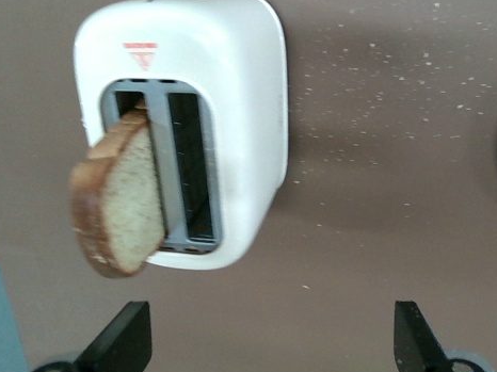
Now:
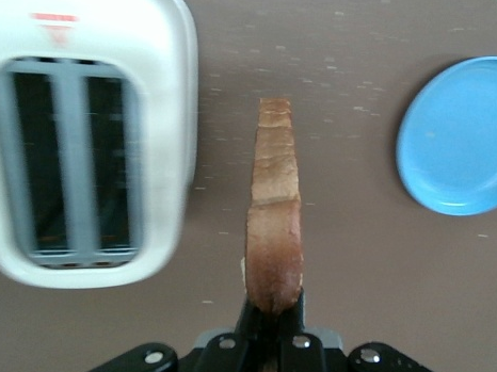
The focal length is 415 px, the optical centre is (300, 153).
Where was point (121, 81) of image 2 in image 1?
[196, 96]
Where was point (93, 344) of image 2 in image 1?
[211, 308]
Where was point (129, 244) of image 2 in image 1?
[213, 236]
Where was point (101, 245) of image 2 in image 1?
[189, 234]
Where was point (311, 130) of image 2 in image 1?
[407, 129]
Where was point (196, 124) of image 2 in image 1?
[291, 122]
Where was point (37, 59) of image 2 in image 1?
[133, 80]
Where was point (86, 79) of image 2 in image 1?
[169, 95]
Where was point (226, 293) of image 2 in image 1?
[323, 281]
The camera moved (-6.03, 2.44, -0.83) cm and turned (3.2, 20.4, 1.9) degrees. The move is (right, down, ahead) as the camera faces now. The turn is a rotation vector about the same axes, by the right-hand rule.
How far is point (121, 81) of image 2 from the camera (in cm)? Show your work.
Same point in image 1: (196, 96)
Lens distortion: small
Corrected for the turn = (196, 96) rotated by (-3.2, -20.4, -1.9) degrees = (15, 119)
Disparity in x = 15 - 121 = -106 px
Pixels from centre = 15 - 300 = -285 px
Depth = (focal length * move right - pixels from centre * move ahead) / disparity = (415 * (-6.03) - (-285) * (-0.83)) / (-106) = (-2502.45 - 236.55) / (-106) = -2739 / (-106) = 25.8 cm
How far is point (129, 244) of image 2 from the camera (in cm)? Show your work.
Same point in image 1: (213, 236)
Lens distortion: small
Corrected for the turn = (213, 236) rotated by (-3.2, -20.4, -1.9) degrees = (39, 282)
Disparity in x = 39 - 129 = -90 px
Pixels from centre = 39 - 300 = -261 px
Depth = (focal length * move right - pixels from centre * move ahead) / disparity = (415 * (-6.03) - (-261) * (-0.83)) / (-90) = (-2502.45 - 216.63) / (-90) = -2719.08 / (-90) = 30.2 cm
